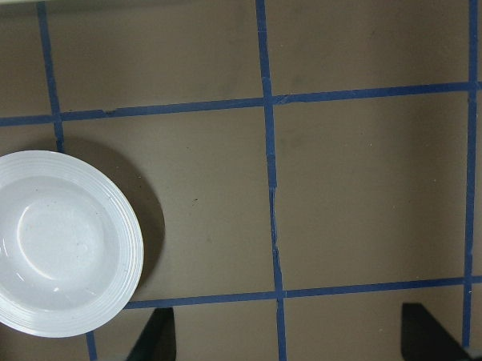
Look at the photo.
[request] Is there a white round plate in this image? Reply YES or NO.
[reply] YES.
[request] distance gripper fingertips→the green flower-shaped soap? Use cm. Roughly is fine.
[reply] Green flower-shaped soap not found.
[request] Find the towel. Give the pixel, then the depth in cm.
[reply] Not in frame.
